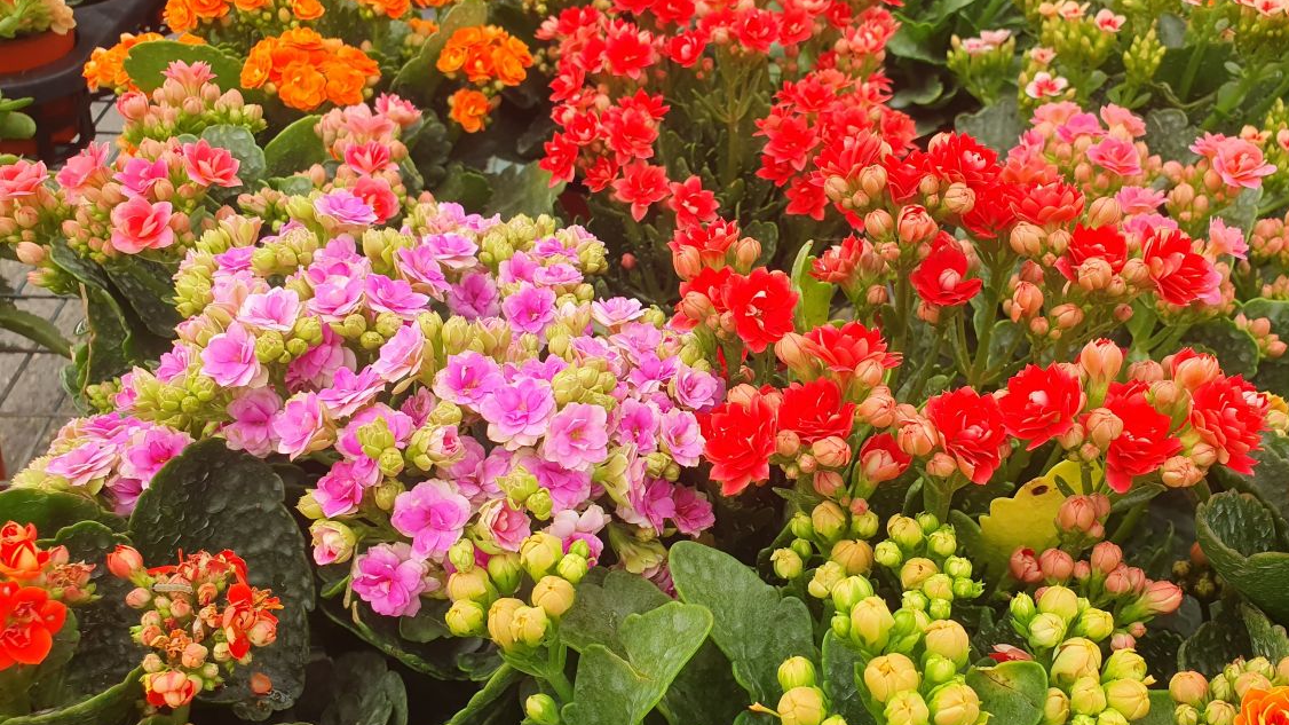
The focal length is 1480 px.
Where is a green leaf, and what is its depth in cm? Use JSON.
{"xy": [243, 527], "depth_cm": 46.7}
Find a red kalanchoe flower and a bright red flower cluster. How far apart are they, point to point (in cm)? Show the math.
Red kalanchoe flower: pixel (740, 441), depth ≈ 41.6 cm
Bright red flower cluster: pixel (725, 63), depth ≈ 60.8 cm
Offset in the image plane ≈ 14.8 cm
Depth offset = 60.8 − 41.6 = 19.2 cm
Total distance = √(offset in the image plane² + depth offset²) = √(14.8² + 19.2²) = 24.2 cm
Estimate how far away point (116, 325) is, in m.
0.560
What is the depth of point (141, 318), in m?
0.557
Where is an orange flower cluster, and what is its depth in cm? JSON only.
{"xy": [309, 70], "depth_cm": 62.1}
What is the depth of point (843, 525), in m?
0.435
